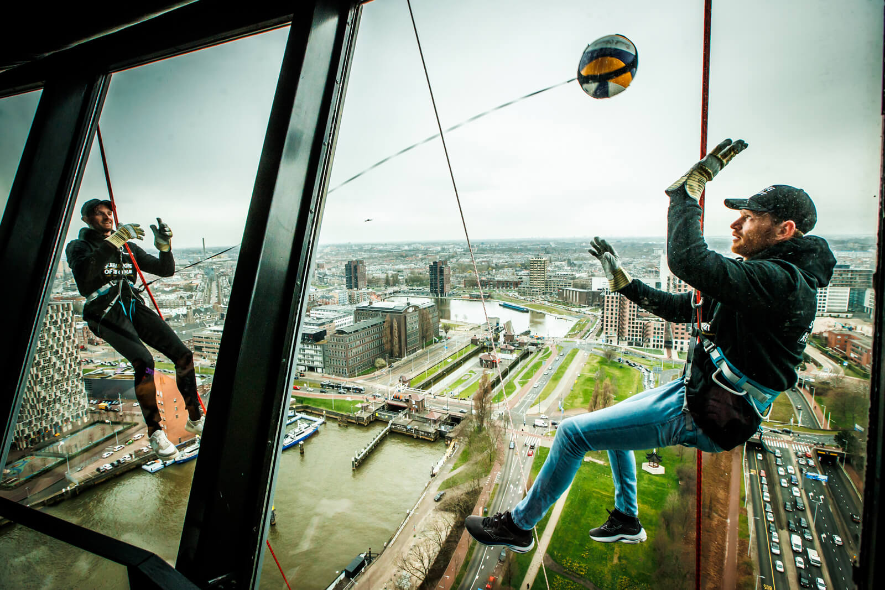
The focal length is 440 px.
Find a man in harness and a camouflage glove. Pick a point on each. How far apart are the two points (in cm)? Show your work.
Man in harness: pixel (720, 352), depth: about 111.2 cm
Camouflage glove: pixel (708, 168), depth: about 106.2 cm
Offset across the image: about 45.1 cm
Depth offset = 111.2 - 106.2 = 5.0 cm
Total distance = sqrt(offset across the image^2 + depth offset^2) = sqrt(45.1^2 + 5.0^2) = 45.4 cm
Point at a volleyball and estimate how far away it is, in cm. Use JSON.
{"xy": [608, 66], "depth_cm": 130.8}
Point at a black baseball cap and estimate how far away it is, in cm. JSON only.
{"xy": [781, 205], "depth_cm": 108.3}
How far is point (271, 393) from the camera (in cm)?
133.8
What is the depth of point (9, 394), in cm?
203.7
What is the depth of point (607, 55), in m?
1.302
